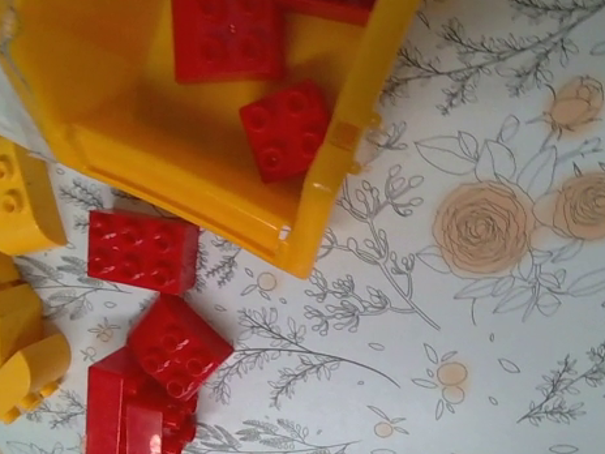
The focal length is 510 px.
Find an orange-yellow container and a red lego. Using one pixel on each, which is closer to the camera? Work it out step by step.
Orange-yellow container: pixel (84, 56), depth: about 19.0 cm
Red lego: pixel (138, 251), depth: about 23.2 cm
Comparison: 19.0 < 23.2
Closer: orange-yellow container
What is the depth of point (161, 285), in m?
0.230
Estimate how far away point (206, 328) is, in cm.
24.7
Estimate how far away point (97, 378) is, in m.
0.239
